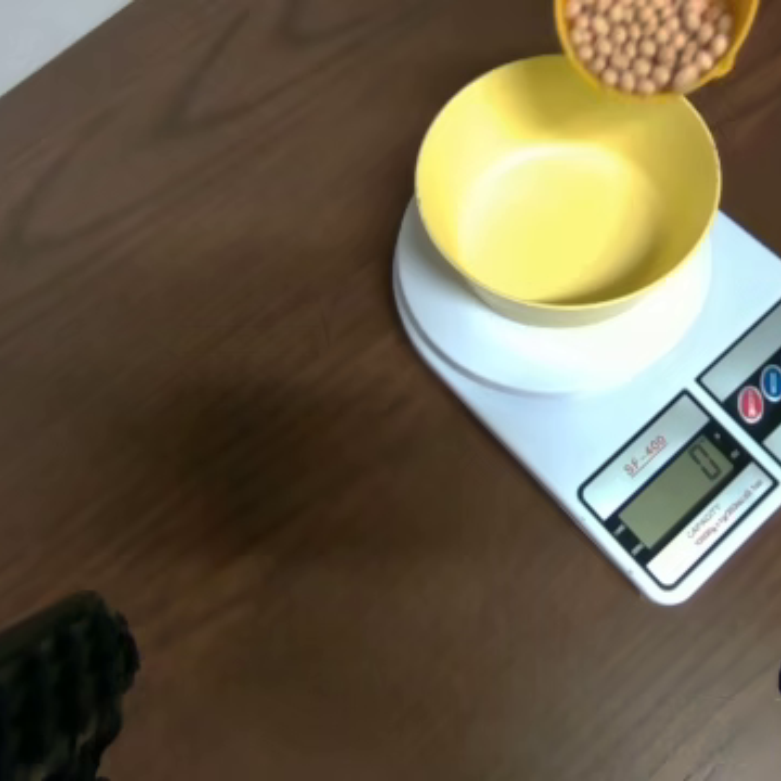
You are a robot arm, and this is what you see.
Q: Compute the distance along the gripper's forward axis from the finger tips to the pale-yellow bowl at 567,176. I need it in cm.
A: Roughly 26.3 cm.
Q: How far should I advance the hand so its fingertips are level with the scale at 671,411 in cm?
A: Roughly 19.9 cm.
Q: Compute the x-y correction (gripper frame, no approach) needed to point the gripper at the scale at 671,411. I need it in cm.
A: 9.0 cm right and 7.0 cm down.
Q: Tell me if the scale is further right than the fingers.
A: Yes.
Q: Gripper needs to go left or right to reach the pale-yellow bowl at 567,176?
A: Right.
